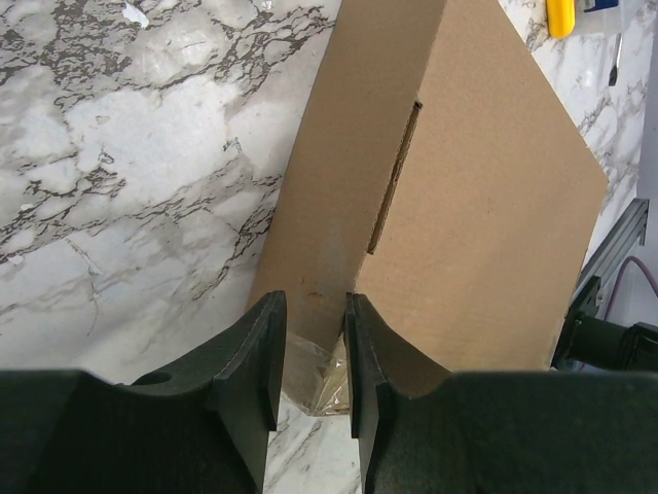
Point <382, 97> — depth? Answer in a sentence. The range from the camera to point <382, 97> is 16 cm.
Point <547, 246> — depth? Answer in a sentence. The range from the camera to point <547, 246> is 27 cm.
The express box at <473, 206> — depth? Answer in a sentence. The range from the camera to the express box at <473, 206> is 19 cm.
Point <153, 50> — depth? Answer in a sentence. The range from the camera to point <153, 50> is 14 cm.
